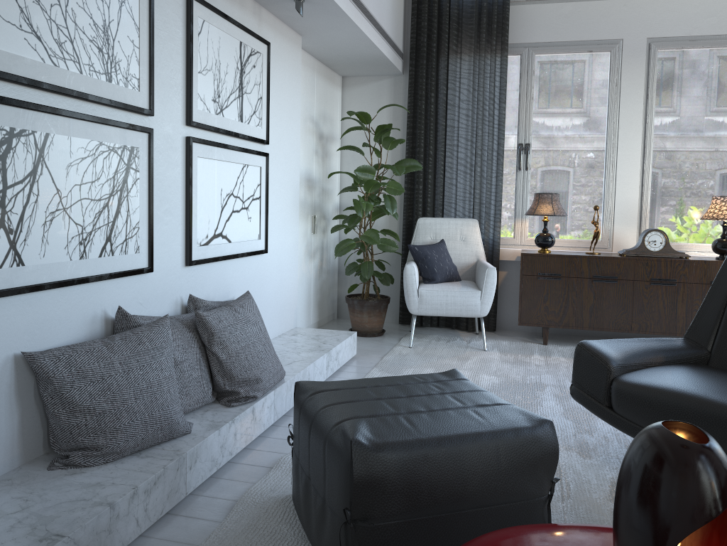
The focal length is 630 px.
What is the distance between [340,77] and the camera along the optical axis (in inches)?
191

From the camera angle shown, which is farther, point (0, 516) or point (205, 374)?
point (205, 374)

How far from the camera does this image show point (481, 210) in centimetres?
456

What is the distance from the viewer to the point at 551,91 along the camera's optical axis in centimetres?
452

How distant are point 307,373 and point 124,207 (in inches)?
46.7

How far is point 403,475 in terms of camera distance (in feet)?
4.66

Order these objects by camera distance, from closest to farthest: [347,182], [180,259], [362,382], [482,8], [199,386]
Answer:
[362,382], [199,386], [180,259], [482,8], [347,182]

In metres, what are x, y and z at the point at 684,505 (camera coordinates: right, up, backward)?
(0.39, -0.32, -0.77)

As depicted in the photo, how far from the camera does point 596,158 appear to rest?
4.47m

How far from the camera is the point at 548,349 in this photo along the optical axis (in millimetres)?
4041

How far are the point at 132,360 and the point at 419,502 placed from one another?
98cm

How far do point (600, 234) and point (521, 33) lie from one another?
5.07 ft

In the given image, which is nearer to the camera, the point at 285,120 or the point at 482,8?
the point at 285,120

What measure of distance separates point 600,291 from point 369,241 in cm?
151

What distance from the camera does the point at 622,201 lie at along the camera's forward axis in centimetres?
442

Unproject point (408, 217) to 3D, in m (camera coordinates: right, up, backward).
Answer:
(0.34, 0.23, -4.70)

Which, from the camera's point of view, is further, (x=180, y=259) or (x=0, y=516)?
(x=180, y=259)

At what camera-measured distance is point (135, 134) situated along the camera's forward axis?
2184 mm

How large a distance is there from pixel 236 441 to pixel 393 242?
2191 mm

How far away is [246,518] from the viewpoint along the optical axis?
5.85 feet

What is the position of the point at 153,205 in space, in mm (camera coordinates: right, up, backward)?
(-777, 155, -2330)

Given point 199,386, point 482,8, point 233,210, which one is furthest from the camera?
point 482,8

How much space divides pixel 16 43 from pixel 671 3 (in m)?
4.13
